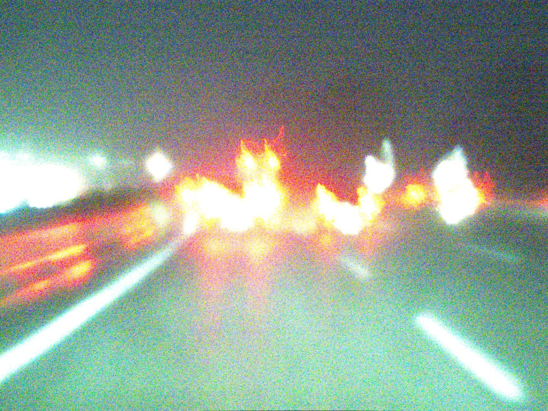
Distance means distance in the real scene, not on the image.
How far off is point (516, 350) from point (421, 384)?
1941mm

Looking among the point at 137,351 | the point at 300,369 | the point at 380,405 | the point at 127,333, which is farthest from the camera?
the point at 127,333

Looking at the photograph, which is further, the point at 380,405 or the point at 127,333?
the point at 127,333

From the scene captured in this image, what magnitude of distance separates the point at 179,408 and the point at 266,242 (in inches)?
984

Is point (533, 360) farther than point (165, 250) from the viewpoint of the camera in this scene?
No

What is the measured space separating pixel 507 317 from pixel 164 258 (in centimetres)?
1099

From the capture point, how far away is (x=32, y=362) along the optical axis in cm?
1011

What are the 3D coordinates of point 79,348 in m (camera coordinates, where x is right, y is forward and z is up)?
(-1.80, 10.88, -1.32)

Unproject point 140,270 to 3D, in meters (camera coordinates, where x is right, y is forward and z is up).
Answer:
(-2.30, 20.22, -1.11)

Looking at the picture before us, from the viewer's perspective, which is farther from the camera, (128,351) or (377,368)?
(128,351)

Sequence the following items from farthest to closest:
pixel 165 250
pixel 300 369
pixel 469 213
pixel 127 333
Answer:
pixel 469 213
pixel 165 250
pixel 127 333
pixel 300 369

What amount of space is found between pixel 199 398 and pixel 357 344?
3.22 m

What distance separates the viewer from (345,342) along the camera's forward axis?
11150 millimetres

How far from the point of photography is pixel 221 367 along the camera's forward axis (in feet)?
31.5

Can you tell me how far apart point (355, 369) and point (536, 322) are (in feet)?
13.3

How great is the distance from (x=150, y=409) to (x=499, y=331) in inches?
214

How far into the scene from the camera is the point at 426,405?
814cm

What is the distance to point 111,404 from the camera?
8.04 meters

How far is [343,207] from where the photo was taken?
37101 mm

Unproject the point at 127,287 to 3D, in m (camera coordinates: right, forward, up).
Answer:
(-2.18, 17.52, -1.22)

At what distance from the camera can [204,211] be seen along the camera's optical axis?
32.8 metres

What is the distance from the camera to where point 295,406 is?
26.2ft

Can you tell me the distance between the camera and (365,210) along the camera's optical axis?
3721cm
